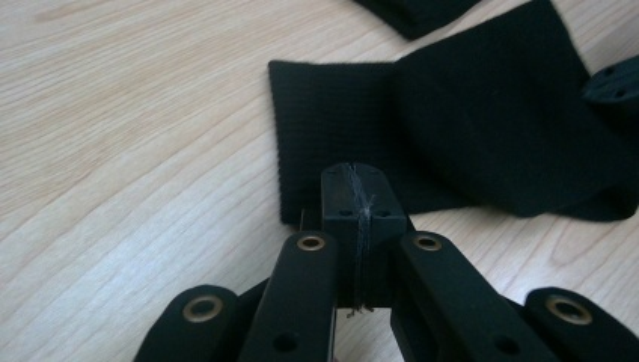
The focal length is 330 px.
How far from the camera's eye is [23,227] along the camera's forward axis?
0.11m

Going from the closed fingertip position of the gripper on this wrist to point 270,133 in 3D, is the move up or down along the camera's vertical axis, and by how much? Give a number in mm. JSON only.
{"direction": "up", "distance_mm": 27}

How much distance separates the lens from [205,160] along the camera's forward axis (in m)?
0.13

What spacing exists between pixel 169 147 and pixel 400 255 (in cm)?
10.2

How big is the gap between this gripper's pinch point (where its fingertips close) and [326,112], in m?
0.04

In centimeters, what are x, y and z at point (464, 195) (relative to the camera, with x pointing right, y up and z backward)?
(5.5, -0.5, -12.3)

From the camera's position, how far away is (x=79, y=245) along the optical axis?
0.11 meters

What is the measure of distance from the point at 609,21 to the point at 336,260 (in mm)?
220

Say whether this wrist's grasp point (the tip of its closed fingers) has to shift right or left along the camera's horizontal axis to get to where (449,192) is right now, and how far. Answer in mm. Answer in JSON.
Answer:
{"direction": "right", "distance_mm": 38}

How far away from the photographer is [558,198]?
0.12 meters

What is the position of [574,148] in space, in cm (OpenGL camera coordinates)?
(10.5, 1.3, -13.3)

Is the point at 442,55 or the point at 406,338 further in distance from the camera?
the point at 442,55

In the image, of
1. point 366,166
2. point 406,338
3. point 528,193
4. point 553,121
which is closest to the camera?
point 406,338

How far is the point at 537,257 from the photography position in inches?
4.62

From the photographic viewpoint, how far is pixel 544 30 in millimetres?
154

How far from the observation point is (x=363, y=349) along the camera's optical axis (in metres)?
0.10

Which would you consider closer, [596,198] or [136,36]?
[596,198]

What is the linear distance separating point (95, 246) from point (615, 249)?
18.6 centimetres

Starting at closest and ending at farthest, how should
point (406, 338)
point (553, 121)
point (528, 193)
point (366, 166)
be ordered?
point (406, 338) < point (366, 166) < point (528, 193) < point (553, 121)

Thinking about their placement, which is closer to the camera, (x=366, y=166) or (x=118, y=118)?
(x=366, y=166)

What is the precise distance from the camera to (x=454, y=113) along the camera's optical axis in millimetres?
124

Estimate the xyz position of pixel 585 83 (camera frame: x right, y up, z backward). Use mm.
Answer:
(119, 44, -145)

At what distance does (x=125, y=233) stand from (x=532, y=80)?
0.588 ft

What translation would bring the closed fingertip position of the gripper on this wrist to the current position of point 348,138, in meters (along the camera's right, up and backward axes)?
(0.001, 0.023, -0.003)

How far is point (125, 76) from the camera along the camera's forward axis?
5.65 inches

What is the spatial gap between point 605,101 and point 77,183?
20.8 cm

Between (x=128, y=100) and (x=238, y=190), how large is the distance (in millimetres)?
65
